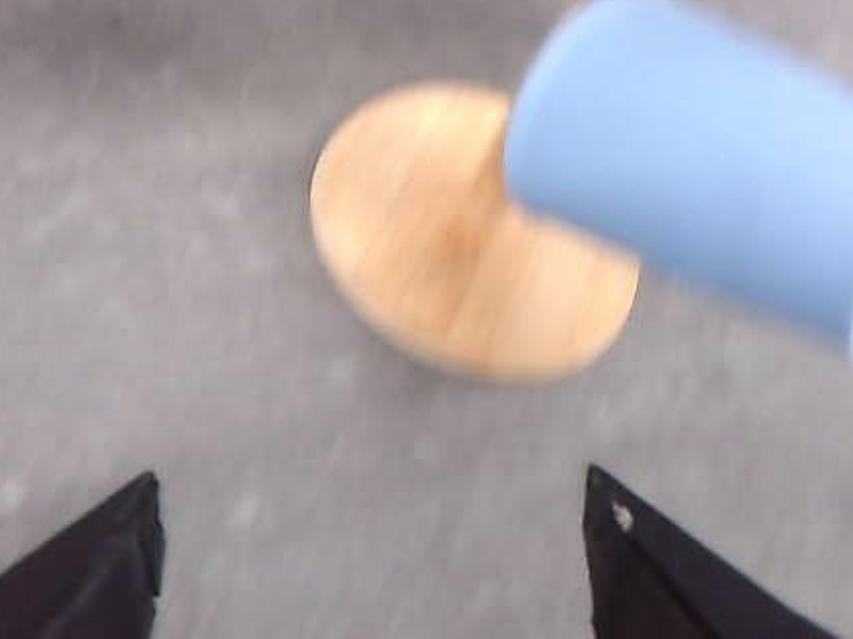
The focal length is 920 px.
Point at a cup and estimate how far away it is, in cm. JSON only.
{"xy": [672, 135], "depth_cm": 24.6}
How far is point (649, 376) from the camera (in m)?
0.403
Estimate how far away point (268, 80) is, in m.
0.436
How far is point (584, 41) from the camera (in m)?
0.259
